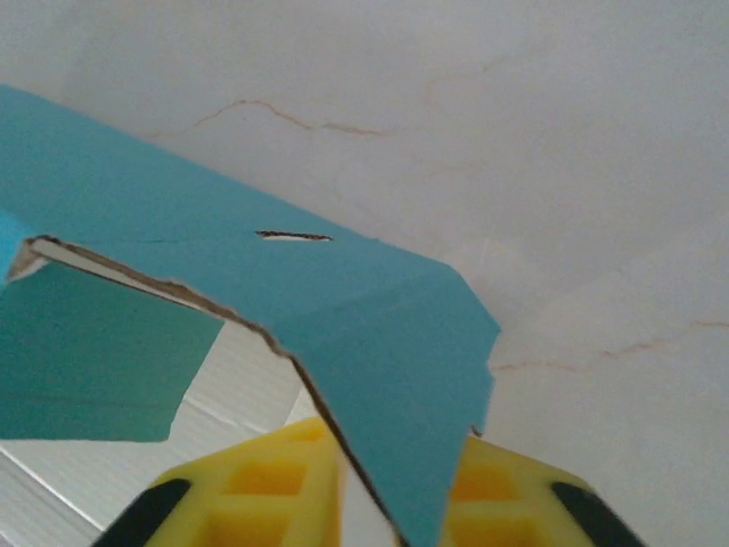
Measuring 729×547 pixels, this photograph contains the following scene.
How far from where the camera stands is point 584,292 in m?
0.153

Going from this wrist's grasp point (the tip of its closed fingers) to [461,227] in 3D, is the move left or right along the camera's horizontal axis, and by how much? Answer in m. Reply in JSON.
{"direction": "right", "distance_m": 0.036}

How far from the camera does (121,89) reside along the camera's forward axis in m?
0.224

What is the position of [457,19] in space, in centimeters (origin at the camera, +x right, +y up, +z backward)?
(3.9, 10.3, -18.1)

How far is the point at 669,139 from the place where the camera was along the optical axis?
0.153 m

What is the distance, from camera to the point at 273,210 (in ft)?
0.601

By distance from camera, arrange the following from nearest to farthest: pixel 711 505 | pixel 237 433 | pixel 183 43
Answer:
pixel 711 505, pixel 237 433, pixel 183 43

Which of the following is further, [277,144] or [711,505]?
[277,144]

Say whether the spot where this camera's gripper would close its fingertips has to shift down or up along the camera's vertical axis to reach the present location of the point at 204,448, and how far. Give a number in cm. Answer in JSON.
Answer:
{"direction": "down", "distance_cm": 3.8}

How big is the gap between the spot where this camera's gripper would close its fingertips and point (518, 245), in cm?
9.7

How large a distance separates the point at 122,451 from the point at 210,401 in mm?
48

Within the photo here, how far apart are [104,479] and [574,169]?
229mm

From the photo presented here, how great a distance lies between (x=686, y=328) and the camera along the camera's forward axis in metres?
0.143

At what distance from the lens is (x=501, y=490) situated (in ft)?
0.226

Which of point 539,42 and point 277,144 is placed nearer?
point 539,42

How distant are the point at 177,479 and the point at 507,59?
0.582ft

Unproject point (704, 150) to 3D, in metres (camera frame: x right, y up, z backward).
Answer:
(0.116, 0.041, -0.150)

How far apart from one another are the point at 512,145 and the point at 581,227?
0.130 feet

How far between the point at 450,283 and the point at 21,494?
21.4 centimetres

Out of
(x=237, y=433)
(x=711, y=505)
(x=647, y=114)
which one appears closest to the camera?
(x=711, y=505)

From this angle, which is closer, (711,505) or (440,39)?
(711,505)

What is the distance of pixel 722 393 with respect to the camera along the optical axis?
0.138m

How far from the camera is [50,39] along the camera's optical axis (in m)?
0.243

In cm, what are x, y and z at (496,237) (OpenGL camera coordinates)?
(4.9, 1.3, -16.4)

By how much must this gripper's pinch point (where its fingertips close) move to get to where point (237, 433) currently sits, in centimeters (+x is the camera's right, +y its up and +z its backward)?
(-5.1, -3.0, -8.5)

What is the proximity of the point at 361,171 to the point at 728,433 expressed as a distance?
15.2 centimetres

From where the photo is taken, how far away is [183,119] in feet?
0.689
